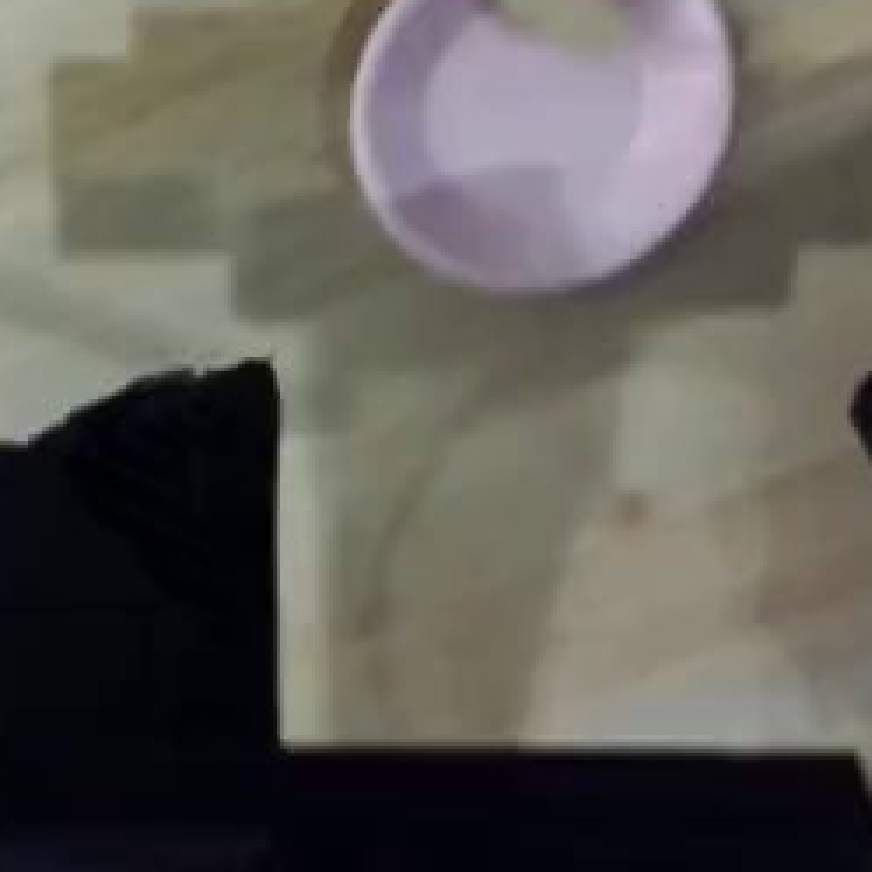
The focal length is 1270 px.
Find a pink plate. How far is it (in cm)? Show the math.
Position in the image: (541, 148)
Edge pixels: (355, 105), (730, 105)
Span in pixels = 730 − 355 = 375 px
Physical span ≈ 7.8 cm
Distance from the camera = focal length × physical span ÷ span in pixels = 1270 × 7.8 ÷ 375 = 26.4 cm
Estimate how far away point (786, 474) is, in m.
0.318
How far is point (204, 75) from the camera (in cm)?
26.7
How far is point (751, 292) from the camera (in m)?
0.297
